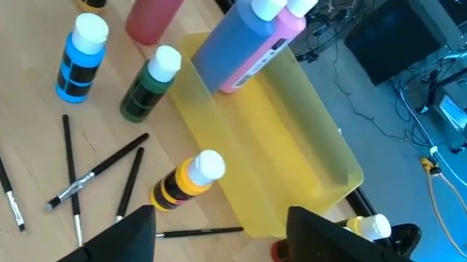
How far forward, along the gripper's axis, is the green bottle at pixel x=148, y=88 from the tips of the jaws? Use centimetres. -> 22.9 cm ahead.
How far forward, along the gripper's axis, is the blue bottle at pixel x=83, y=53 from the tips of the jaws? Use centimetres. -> 20.0 cm ahead.
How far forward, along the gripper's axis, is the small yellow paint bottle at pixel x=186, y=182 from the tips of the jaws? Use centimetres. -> 16.9 cm ahead.
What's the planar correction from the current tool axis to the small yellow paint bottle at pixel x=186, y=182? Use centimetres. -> Move 1.8 cm left and 6.0 cm down.
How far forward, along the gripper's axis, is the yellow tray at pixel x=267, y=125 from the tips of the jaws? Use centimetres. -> 37.5 cm ahead.
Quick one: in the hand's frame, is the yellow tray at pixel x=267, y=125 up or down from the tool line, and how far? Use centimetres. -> The up/down move of the end effector in its own frame that lines it up with the yellow tray at pixel x=267, y=125 is 5.9 cm down.
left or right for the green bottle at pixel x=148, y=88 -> That's left.
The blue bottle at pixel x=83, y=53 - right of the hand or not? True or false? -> False
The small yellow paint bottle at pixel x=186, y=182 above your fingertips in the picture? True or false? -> True.
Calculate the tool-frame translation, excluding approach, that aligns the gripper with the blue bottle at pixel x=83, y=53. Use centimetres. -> The gripper should go 10.7 cm left and 4.7 cm up.
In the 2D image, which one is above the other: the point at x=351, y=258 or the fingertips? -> The fingertips appear above the point at x=351, y=258 in the 2D image.
